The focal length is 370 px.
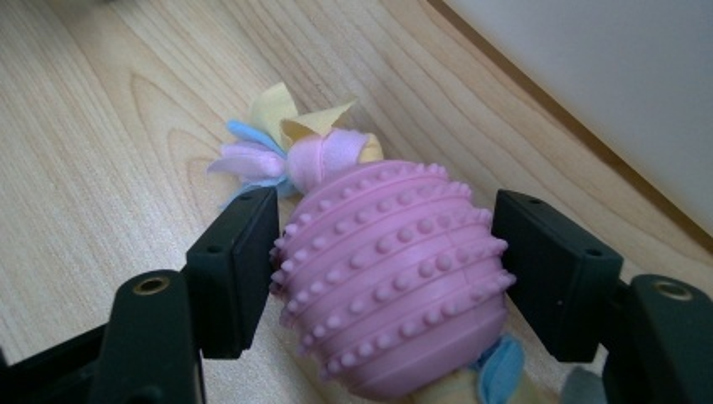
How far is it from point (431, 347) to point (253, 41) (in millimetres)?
136

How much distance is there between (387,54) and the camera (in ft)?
0.480

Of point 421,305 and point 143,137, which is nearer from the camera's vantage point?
point 421,305

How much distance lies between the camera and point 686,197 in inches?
4.42

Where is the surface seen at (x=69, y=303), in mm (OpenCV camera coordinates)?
(-94, 34, 119)

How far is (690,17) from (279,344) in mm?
136

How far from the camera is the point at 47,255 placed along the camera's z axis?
12.4 cm

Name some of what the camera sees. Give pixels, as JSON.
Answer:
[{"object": "pink nubbed toy", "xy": [390, 273]}]

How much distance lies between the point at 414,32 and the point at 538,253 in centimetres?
10.8

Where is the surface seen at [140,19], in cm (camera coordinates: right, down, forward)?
(-9.1, -7.7, 15.3)

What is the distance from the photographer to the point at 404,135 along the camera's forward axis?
0.447 feet

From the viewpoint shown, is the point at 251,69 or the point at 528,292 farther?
the point at 251,69

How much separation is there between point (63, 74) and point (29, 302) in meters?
0.088

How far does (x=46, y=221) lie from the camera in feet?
0.418

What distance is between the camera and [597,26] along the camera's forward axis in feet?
0.326

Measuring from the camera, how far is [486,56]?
0.479 feet

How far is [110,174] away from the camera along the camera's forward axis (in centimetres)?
13.2

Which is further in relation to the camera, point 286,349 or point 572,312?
point 286,349
